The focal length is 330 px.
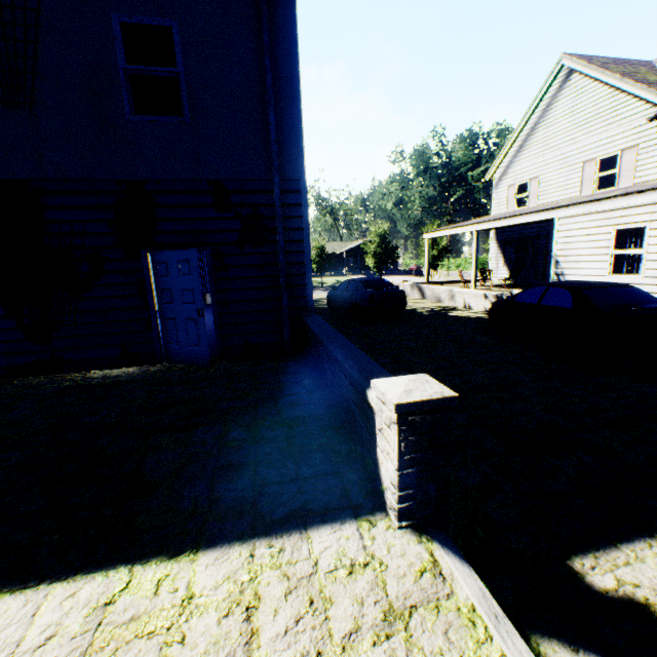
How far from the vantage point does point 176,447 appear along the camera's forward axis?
11.6 feet

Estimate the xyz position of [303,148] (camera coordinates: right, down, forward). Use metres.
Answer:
(-0.49, -3.54, 6.46)

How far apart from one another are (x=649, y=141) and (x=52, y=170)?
1991cm

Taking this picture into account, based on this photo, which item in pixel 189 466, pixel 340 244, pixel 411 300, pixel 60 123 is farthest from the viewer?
pixel 340 244

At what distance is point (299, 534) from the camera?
232 cm

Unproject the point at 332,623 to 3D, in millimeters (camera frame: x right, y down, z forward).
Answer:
(19, 1559, 1735)

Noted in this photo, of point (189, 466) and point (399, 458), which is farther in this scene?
point (189, 466)

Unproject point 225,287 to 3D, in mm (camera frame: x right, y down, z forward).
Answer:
(-2084, -819, 6637)

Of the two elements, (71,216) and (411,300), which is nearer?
(71,216)

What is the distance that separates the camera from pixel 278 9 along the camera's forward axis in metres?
5.95

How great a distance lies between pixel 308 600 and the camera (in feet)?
6.11

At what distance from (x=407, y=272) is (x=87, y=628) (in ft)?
216

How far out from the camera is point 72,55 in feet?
17.9

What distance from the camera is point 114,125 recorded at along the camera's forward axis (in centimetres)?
575

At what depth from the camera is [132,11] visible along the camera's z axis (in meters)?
5.52

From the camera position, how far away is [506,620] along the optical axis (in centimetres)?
179

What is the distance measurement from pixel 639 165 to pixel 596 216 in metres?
6.10

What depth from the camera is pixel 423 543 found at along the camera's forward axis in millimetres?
2195

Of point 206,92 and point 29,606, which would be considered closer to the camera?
point 29,606

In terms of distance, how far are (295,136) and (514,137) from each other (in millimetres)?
19040

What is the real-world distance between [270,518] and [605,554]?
8.57ft

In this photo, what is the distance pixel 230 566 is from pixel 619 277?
12.9m

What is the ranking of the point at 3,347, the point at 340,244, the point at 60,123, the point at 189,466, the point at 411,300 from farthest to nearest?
the point at 340,244
the point at 411,300
the point at 3,347
the point at 60,123
the point at 189,466
